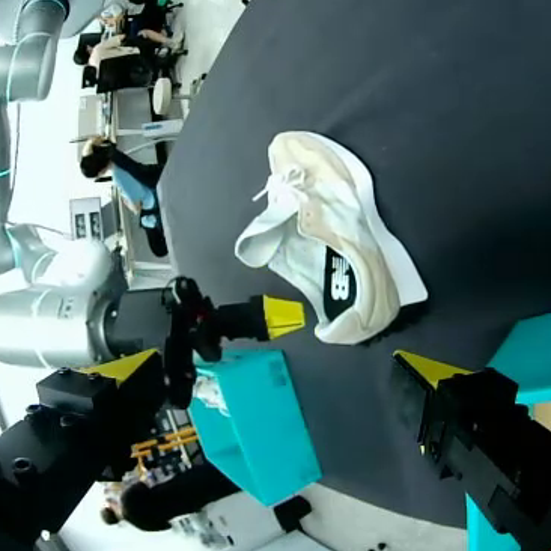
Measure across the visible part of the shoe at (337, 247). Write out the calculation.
Real size ≈ 19.5 cm
Edges: (269, 179), (397, 308)
Size in pixels = √((397 - 269)² + (308 - 179)²) = 182 px
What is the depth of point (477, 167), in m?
0.251
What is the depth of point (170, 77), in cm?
330.9
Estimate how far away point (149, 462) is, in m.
2.133
